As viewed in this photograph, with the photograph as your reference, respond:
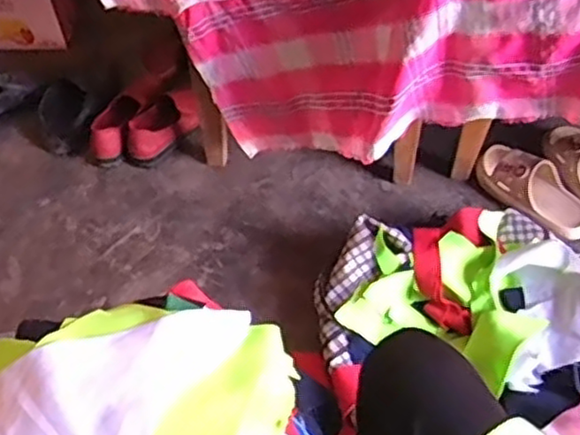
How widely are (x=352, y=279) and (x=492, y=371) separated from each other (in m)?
0.240

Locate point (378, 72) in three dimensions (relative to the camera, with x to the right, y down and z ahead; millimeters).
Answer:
(124, -204, 993)

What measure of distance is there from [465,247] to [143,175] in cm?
59.5

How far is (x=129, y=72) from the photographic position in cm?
151.5

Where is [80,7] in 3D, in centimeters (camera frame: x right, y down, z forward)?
(-42.8, -42.7, 142.5)

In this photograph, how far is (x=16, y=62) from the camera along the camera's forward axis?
1496 millimetres

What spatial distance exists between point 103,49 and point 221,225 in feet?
1.706

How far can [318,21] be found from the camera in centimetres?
102.4

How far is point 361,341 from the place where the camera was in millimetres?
1040

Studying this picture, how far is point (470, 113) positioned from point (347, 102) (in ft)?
0.609

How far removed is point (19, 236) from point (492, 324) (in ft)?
2.627

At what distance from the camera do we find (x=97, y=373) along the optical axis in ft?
1.782

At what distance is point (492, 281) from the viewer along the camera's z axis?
106.1 centimetres

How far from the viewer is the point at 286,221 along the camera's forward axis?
48.56 inches

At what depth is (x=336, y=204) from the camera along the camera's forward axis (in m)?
1.250

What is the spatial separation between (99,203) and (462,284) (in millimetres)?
648

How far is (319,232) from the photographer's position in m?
1.219

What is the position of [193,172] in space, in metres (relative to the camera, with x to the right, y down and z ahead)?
(-0.181, -0.084, 1.312)
